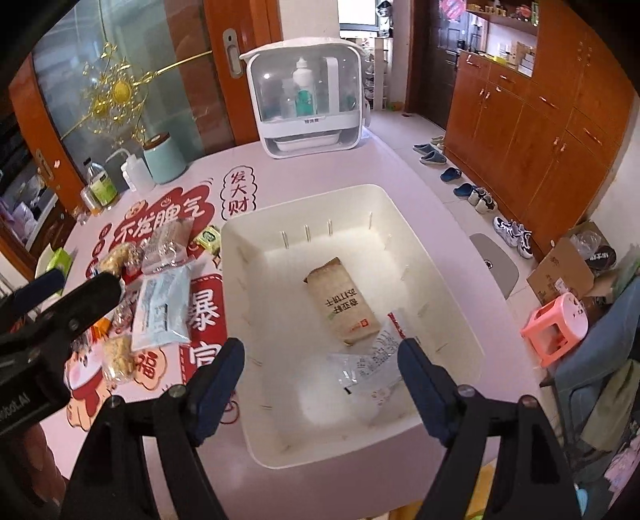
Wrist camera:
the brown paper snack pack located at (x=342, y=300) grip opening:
5.9 cm
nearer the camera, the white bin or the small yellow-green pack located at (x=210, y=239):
the white bin
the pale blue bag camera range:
30.4 cm
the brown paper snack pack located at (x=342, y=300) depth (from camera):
31.9 cm
